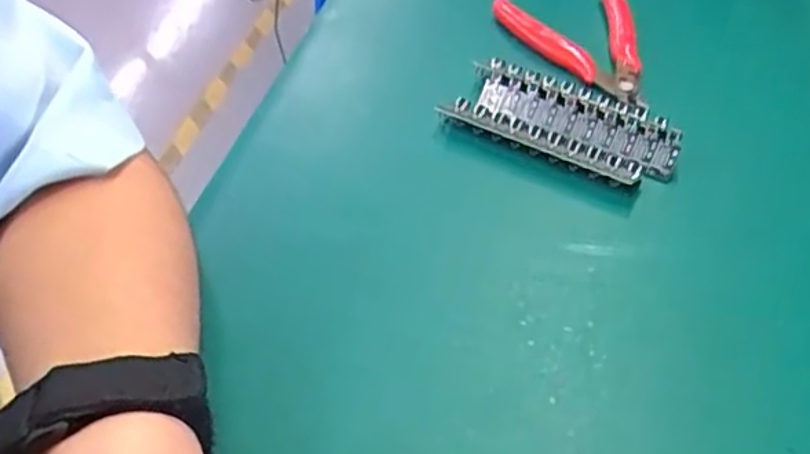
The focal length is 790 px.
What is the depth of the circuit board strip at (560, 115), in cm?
40.2
